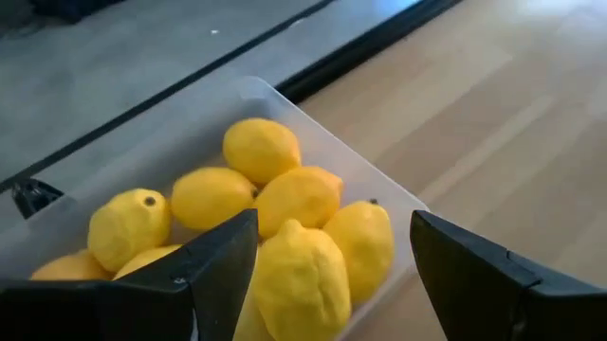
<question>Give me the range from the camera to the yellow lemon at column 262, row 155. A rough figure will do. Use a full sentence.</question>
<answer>The image puts the yellow lemon at column 262, row 155 at a depth of 224 mm.</answer>
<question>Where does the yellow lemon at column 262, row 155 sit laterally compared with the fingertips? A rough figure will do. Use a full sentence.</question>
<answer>The left-right offset of the yellow lemon at column 262, row 155 with respect to the end effector is 43 mm left.</answer>
